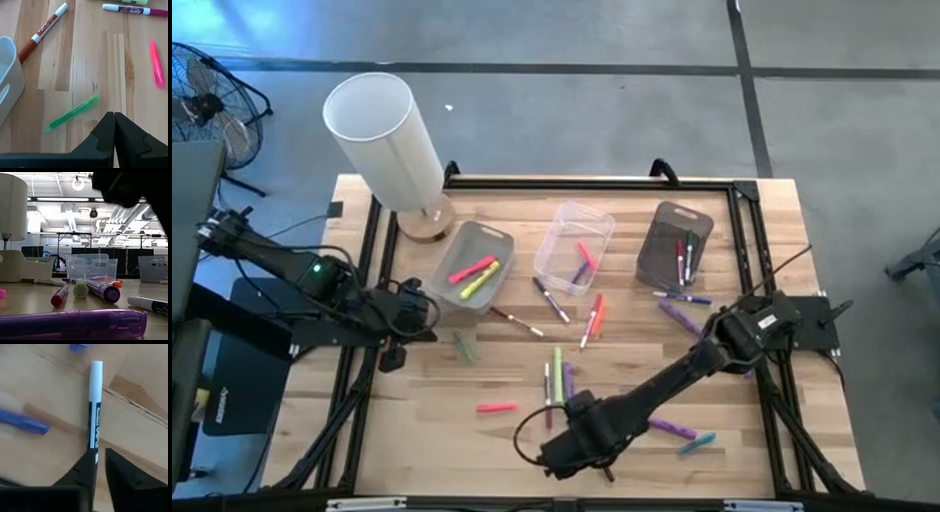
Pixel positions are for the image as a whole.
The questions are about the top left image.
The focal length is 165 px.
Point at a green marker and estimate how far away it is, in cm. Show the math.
Position in the image: (72, 114)
Edges: (45, 131), (99, 97)
Size in pixels = sqrt((99 - 45)^2 + (131 - 97)^2) = 64 px
Actual size ≈ 9.0 cm
Depth = focal length * actual size / size in pixels = 165 * 9.0 / 64 = 23.2 cm
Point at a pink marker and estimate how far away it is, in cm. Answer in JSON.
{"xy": [157, 64], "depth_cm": 27.9}
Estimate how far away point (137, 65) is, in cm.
27.7
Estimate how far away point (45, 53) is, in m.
0.250
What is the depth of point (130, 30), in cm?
29.6
